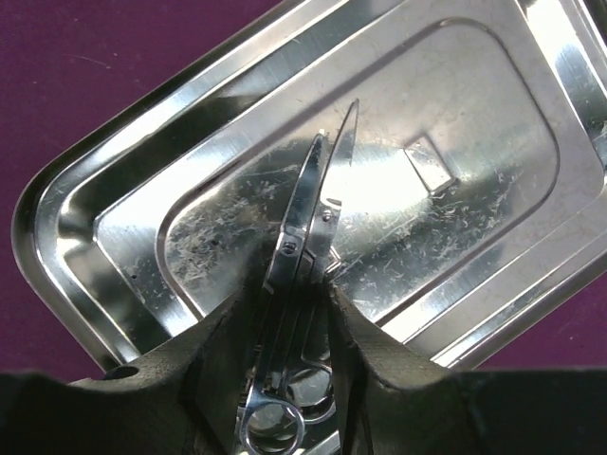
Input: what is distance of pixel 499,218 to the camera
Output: Looks like 161 mm.
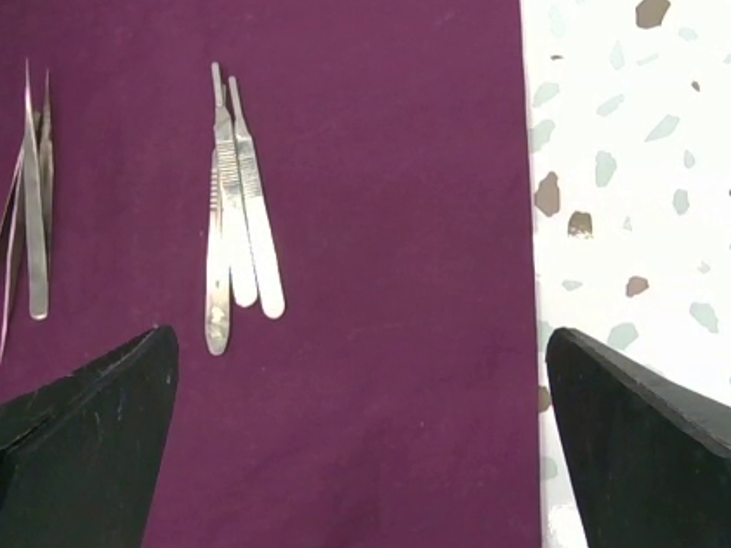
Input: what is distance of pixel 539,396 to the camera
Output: Looks like 304 mm.
